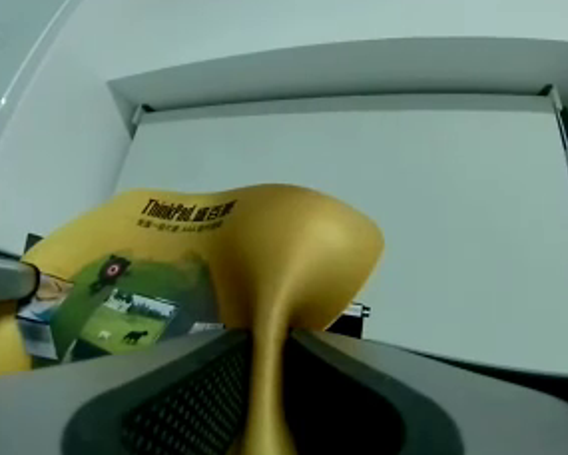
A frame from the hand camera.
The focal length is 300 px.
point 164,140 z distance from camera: 88.0 cm.
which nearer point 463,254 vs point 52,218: Point 463,254.
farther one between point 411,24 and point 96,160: Point 96,160.
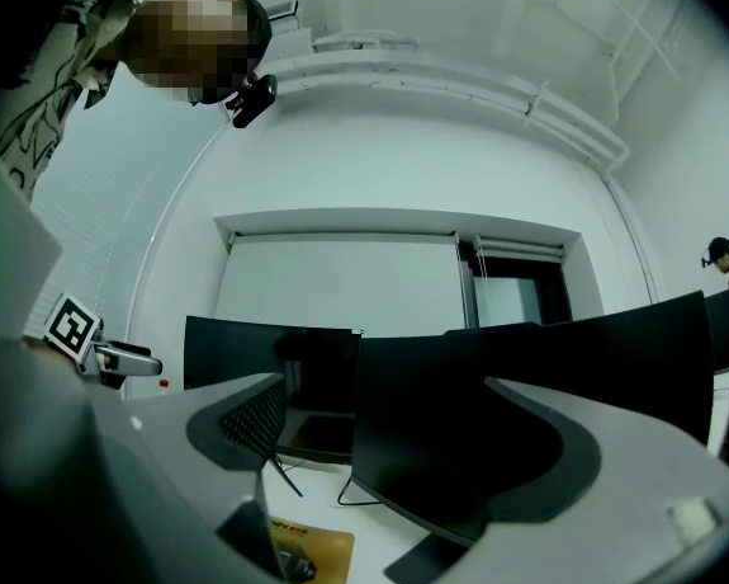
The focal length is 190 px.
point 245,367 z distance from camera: 48.4 cm.
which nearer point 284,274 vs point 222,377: Point 222,377.
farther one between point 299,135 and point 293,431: Point 299,135.
